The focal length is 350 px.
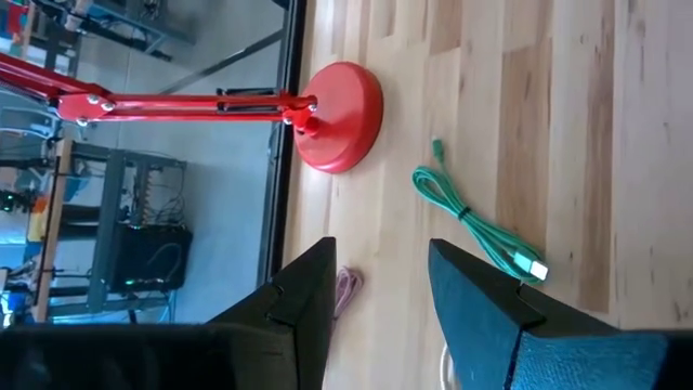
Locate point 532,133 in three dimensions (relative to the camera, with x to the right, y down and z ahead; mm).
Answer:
(166, -58, 315)

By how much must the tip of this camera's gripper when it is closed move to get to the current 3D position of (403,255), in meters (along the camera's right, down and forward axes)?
(0.051, 0.045, 0.284)

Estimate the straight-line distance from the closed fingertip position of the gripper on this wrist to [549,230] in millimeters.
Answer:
247

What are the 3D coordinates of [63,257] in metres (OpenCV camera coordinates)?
(-2.348, 0.490, 2.854)

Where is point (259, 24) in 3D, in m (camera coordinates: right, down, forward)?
(-0.626, -1.216, 2.446)

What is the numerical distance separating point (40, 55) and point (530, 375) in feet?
16.709

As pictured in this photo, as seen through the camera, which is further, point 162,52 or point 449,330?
point 162,52

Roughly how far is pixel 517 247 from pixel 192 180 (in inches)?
117.63

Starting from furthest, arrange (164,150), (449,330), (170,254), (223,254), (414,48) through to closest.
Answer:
(164,150)
(170,254)
(223,254)
(414,48)
(449,330)

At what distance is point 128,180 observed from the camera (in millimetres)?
3022

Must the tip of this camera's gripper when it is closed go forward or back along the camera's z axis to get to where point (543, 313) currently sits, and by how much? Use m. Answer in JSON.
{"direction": "back", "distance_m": 0.048}

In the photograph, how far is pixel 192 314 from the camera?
8.649 ft

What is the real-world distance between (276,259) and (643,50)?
1.589 ft

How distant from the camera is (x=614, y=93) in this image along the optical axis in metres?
0.276

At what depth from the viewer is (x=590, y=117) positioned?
28.5cm

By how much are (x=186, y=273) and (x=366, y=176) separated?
2748mm

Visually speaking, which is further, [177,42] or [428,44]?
[177,42]

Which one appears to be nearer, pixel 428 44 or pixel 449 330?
pixel 449 330

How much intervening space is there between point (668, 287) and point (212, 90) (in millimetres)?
3047

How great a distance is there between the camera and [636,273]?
0.254 m

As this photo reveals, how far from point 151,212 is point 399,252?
316.4cm

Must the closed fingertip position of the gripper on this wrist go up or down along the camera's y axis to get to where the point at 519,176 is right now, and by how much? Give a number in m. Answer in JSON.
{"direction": "up", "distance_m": 0.039}

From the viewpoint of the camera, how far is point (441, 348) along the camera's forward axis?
35.0 centimetres

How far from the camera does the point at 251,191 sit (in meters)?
2.290

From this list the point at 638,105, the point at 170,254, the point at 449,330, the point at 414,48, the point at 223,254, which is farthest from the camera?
the point at 170,254

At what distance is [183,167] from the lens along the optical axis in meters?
3.062

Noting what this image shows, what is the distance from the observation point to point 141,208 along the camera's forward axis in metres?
2.975
